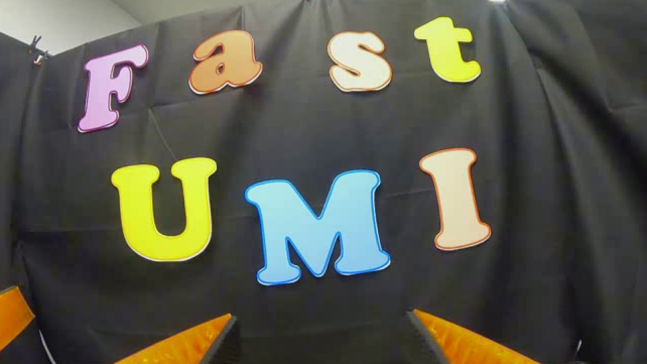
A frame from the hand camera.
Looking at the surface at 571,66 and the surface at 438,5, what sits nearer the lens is the surface at 571,66.
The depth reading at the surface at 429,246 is 86.4 centimetres.
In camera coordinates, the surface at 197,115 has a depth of 91.2 centimetres.
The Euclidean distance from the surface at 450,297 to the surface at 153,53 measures 132.2 centimetres.
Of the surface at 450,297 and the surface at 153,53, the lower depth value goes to the surface at 450,297.
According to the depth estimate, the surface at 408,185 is 91.0 centimetres from the camera.
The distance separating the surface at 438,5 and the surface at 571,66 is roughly 61.7 centimetres.
